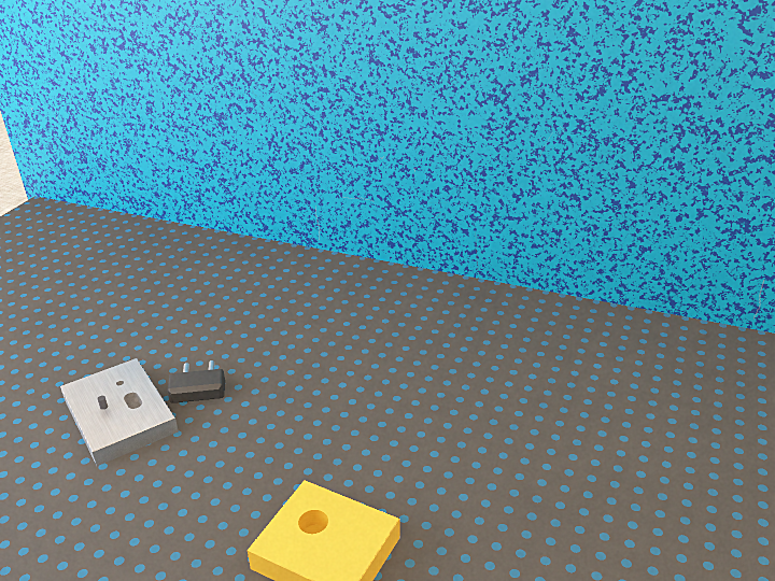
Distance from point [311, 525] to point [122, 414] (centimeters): 16.5 centimetres
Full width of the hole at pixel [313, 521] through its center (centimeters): 1.8 centimetres
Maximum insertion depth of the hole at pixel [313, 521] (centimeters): 1.3 centimetres
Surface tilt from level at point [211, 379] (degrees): 2°
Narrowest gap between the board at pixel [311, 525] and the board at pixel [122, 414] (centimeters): 11.3 centimetres
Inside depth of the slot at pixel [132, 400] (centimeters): 0.9 centimetres
